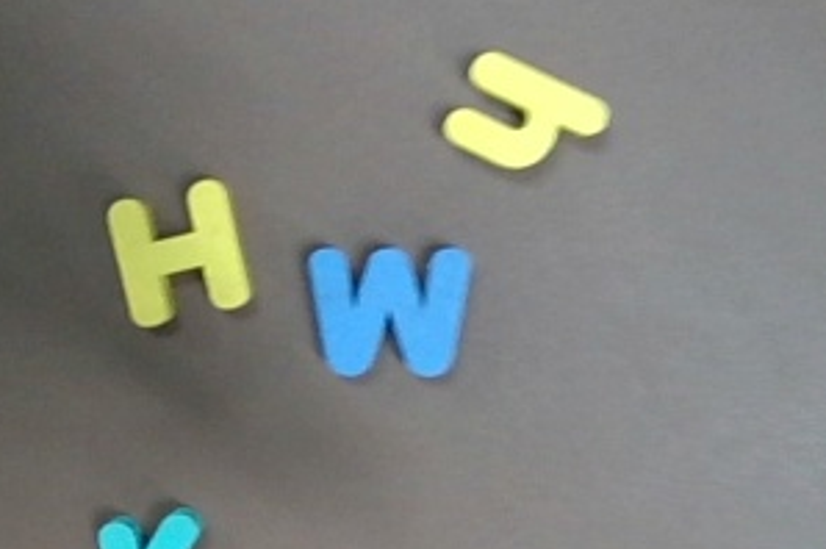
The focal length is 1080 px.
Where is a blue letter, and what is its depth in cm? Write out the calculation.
Pixel: (394, 300)
Opposite edges: (314, 311), (464, 311)
Size in the image = 464 − 314 = 150 px
Real size ≈ 3.6 cm
Depth = focal length × real size ÷ size in the image = 1080 × 3.6 ÷ 150 = 25.9 cm
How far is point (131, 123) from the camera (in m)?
0.267
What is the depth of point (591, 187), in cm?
26.2
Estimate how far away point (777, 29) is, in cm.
25.5
